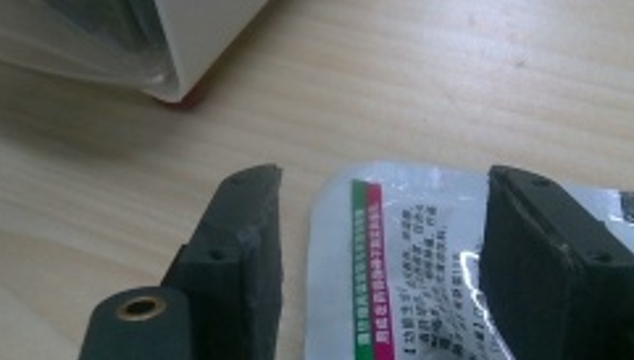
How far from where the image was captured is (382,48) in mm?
187

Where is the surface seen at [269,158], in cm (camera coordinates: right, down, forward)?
(-1.3, -0.6, 16.1)

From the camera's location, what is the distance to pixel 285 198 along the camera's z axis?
0.153 metres

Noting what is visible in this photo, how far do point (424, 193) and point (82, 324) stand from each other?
8.6cm

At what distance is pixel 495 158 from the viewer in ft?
0.515

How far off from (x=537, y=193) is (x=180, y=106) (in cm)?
12.0

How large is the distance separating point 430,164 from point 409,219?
0.107 ft

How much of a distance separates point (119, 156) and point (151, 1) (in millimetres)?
53

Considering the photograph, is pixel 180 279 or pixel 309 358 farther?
pixel 309 358

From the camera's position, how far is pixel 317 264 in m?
0.123

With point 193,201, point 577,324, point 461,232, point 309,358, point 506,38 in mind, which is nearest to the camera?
point 577,324

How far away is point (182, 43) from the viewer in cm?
14.2

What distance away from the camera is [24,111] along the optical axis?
179 millimetres

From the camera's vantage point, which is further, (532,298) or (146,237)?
(146,237)

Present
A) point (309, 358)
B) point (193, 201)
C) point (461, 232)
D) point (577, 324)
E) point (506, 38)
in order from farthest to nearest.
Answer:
point (506, 38)
point (193, 201)
point (461, 232)
point (309, 358)
point (577, 324)

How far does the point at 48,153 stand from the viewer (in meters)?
0.168

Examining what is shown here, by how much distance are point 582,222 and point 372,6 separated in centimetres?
14.1

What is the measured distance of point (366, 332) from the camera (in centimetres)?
10.6

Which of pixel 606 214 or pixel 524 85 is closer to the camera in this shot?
pixel 606 214

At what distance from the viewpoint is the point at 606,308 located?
0.069 meters

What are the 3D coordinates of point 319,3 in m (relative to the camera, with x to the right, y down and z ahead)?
(0.001, -0.063, 0.204)

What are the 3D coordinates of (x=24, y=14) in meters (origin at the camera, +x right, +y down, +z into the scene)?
(-0.072, -0.041, 0.141)

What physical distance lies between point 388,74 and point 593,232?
4.45 inches
